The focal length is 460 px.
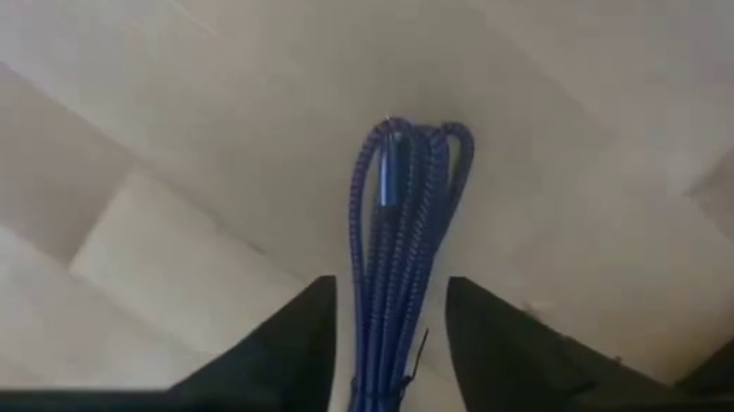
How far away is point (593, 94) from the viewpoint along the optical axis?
13.1 cm

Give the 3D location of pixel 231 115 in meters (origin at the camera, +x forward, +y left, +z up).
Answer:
(0.132, 0.039, 0.026)

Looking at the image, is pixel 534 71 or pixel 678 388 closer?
pixel 534 71

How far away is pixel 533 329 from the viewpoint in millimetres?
77

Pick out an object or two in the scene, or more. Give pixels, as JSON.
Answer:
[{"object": "purple coiled cable", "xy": [396, 239]}]

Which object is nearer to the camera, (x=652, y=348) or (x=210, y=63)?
(x=210, y=63)

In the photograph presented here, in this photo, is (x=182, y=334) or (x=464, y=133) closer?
(x=464, y=133)

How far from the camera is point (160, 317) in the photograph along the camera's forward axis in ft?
0.496

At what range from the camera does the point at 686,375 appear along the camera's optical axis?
157 millimetres

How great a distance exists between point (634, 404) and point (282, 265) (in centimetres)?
11.1

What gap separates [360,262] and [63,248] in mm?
98

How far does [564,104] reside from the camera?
13.1cm

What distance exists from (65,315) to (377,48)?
0.444ft

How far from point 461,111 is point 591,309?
7.8 centimetres

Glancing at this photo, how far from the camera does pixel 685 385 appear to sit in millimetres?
155

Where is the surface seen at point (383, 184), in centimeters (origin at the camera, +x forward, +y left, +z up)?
(12.5, -0.4, 0.6)

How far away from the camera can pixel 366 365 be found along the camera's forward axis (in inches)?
5.43

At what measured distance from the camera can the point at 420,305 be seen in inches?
5.32
